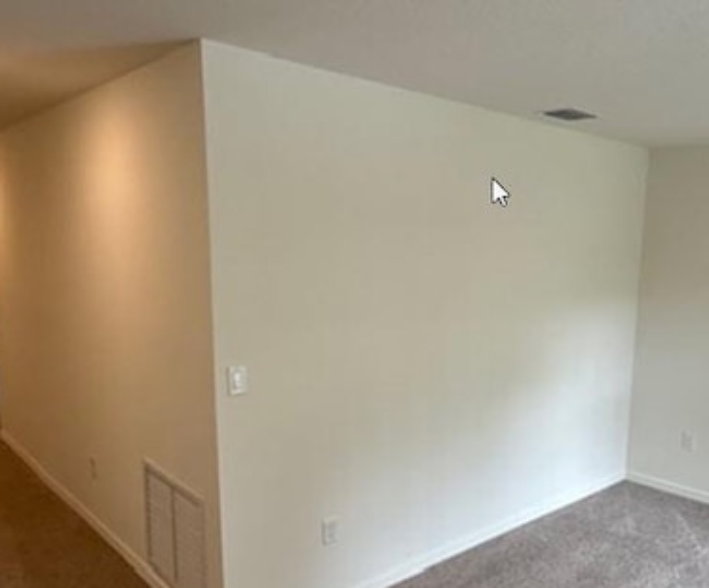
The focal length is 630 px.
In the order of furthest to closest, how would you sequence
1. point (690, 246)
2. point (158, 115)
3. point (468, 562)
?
point (690, 246)
point (468, 562)
point (158, 115)

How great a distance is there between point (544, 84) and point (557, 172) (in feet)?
3.32

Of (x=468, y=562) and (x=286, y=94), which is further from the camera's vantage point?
(x=468, y=562)

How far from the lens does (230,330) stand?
2443 mm

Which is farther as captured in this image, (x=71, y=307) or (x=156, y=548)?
(x=71, y=307)

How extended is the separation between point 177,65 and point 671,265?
3.16m

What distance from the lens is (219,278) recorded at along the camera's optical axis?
2.40m

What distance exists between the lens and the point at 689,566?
9.86ft

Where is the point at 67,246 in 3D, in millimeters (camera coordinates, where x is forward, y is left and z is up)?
(3668, 1507, 246)

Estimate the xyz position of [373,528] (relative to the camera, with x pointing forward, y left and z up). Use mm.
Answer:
(2941, -99, -1106)

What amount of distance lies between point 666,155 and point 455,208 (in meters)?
1.82

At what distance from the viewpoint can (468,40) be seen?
2124mm

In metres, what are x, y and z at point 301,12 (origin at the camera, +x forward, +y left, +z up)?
(1.98, 0.15, 0.84)

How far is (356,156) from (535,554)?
2247 millimetres

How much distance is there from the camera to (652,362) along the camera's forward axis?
405 centimetres

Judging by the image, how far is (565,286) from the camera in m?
3.66

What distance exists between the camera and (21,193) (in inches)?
168

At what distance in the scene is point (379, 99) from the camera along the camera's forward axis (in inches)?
109

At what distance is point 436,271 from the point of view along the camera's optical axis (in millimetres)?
3042

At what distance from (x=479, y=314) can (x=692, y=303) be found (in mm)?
1635

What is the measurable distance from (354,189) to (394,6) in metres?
0.94

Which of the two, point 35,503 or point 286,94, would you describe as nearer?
point 286,94

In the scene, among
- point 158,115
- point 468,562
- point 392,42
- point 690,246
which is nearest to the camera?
point 392,42
